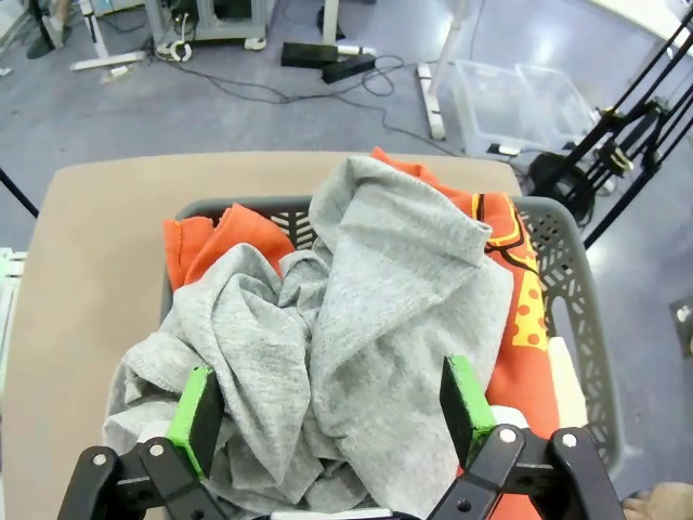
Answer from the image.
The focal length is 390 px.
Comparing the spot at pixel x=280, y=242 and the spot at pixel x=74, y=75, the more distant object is the spot at pixel x=74, y=75.
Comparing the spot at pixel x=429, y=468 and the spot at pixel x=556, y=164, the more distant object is the spot at pixel x=556, y=164.
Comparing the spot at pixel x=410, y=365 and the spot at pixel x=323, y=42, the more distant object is the spot at pixel x=323, y=42.
